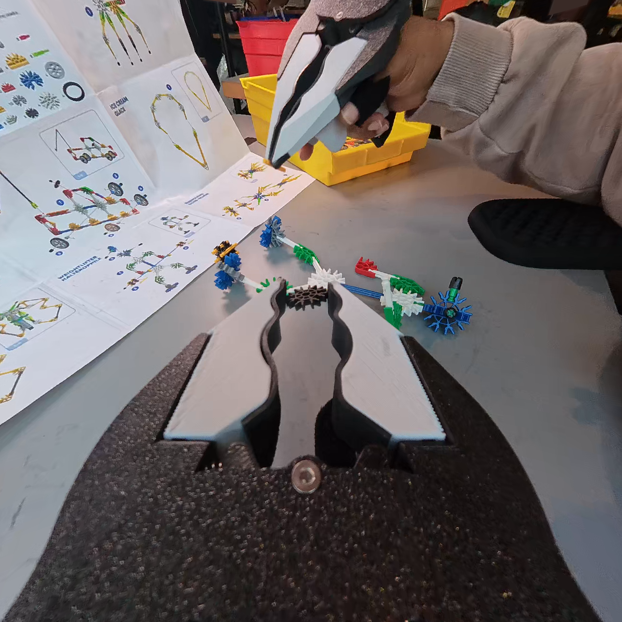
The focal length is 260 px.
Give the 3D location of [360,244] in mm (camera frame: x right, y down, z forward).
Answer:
(60, -81, 319)

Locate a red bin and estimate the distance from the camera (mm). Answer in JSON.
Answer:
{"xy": [266, 43], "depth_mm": 591}

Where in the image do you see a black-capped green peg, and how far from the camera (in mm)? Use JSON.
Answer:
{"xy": [454, 292], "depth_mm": 222}

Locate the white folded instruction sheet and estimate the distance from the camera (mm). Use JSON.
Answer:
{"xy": [101, 208], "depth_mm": 341}

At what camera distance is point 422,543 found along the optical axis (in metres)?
0.043

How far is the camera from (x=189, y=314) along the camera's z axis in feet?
0.822

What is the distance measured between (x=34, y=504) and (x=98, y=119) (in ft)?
1.257

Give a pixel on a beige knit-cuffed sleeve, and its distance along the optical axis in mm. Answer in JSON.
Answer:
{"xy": [525, 101], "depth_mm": 248}

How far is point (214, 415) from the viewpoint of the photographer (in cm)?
6.8

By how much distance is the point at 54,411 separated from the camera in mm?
191

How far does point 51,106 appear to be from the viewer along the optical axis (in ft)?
0.890

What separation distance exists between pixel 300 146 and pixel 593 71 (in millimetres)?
274

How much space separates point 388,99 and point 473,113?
8.6cm

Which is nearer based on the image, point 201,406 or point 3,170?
point 201,406

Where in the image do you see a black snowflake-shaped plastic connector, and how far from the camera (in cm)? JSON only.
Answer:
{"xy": [307, 296], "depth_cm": 13.9}

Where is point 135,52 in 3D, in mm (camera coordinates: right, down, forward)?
(-220, -323, 327)

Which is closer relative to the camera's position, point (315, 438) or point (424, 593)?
point (424, 593)

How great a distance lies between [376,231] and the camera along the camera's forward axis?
338mm

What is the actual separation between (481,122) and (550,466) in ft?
0.992

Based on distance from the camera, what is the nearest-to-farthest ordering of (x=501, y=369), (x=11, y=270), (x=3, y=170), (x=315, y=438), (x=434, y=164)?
(x=315, y=438) < (x=501, y=369) < (x=3, y=170) < (x=11, y=270) < (x=434, y=164)

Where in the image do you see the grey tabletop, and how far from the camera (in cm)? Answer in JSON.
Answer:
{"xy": [504, 387], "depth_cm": 19.8}

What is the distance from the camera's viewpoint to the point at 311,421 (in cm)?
18.4

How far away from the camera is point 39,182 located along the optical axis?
0.945 feet
